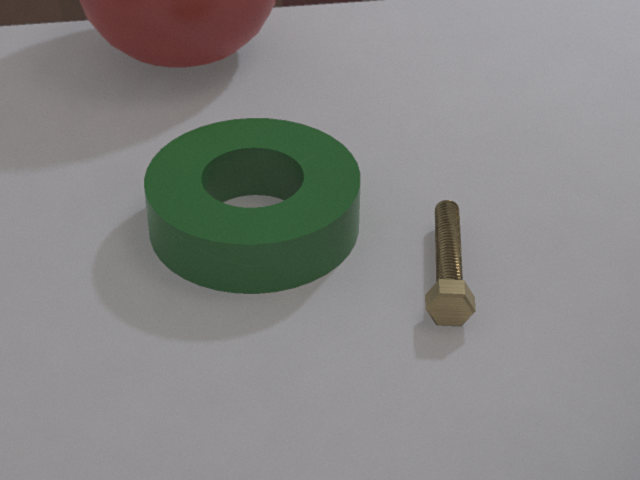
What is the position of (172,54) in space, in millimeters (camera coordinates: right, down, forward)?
(-54, -68, 421)

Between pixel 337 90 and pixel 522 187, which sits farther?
pixel 337 90

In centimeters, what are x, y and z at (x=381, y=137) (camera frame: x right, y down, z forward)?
(2.2, -3.6, 41.1)

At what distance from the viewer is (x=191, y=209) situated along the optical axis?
0.35m

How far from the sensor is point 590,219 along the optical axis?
37.4 centimetres

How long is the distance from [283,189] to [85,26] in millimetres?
145

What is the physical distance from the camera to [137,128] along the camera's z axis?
0.41 metres

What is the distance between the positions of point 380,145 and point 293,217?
75 millimetres

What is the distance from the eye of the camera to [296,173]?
14.53 inches

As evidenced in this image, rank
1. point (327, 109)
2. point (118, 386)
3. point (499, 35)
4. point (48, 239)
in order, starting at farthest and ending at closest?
point (499, 35) > point (327, 109) > point (48, 239) > point (118, 386)

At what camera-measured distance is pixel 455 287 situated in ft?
1.08

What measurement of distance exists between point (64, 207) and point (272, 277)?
0.08m

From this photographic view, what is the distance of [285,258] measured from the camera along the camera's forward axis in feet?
1.11

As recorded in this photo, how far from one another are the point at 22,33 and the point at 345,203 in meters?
0.19

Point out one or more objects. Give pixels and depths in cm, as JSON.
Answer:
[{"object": "bolt", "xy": [450, 285], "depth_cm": 32.9}]

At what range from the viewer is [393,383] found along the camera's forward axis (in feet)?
1.04

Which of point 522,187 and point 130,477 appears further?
point 522,187

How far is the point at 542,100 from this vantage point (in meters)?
0.43
